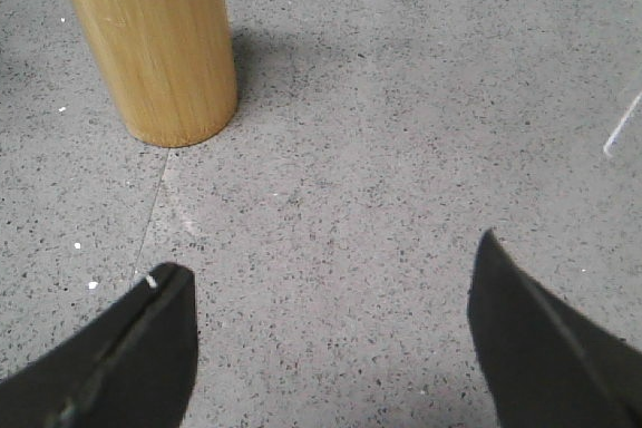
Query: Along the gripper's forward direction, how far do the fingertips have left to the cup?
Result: 0.18 m
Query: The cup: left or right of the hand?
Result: Left
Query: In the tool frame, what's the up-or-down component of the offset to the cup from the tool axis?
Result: Up by 0.04 m
